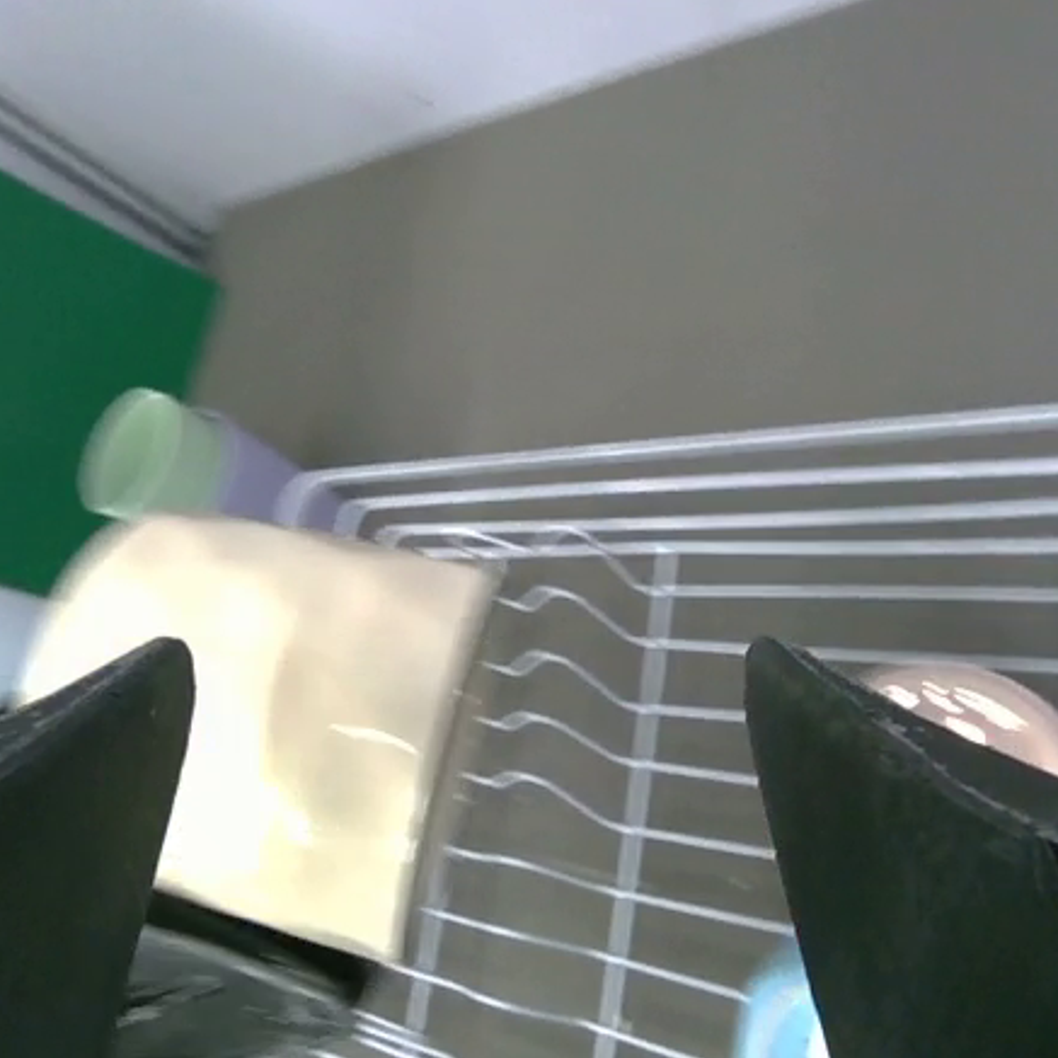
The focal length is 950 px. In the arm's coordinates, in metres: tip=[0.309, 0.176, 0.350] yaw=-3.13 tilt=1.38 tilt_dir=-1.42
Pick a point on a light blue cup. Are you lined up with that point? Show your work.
Light blue cup: at (778, 1054)
Going straight down, the gripper lands at: (936, 870)
Error right in the picture ≈ -0.030 m
Error up in the picture ≈ -0.064 m
Picture right, in the arm's axes = (cos(yaw), sin(yaw)) = (cos(-3.13), sin(-3.13)) = (-1.000, -0.012)
Picture up, in the arm's axes = (-sin(yaw), cos(yaw)) = (0.012, -1.000)
Move = error right × picture right + error up × picture up = -0.030 × (-1.000, -0.012) + (-0.064) × (0.012, -1.000) = (0.029, 0.064) m
Goal = tip + move = (0.309, 0.176) + (0.029, 0.064) = (0.338, 0.240) m
Distance to move = √(0.029² + 0.064²) = 0.070 m
Lined up (within 0.02 m)? 0.070 ≥ 0.02, so no
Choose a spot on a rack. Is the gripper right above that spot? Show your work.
Rack: at (601, 913)
Going straight down, the gripper lands at: (936, 870)
Error right in the picture ≈ -0.160 m
Error up in the picture ≈ -0.009 m
Picture right, in the arm's axes = (cos(yaw), sin(yaw)) = (cos(-3.13), sin(-3.13)) = (-1.000, -0.012)
Picture up, in the arm's axes = (-sin(yaw), cos(yaw)) = (0.012, -1.000)
Move = error right × picture right + error up × picture up = -0.160 × (-1.000, -0.012) + (-0.009) × (0.012, -1.000) = (0.160, 0.011) m
Goal = tip + move = (0.309, 0.176) + (0.160, 0.011) = (0.469, 0.187) m
Distance to move = √(0.160² + 0.011²) = 0.160 m
Lined up (within 0.02 m)? 0.160 ≥ 0.02, so no
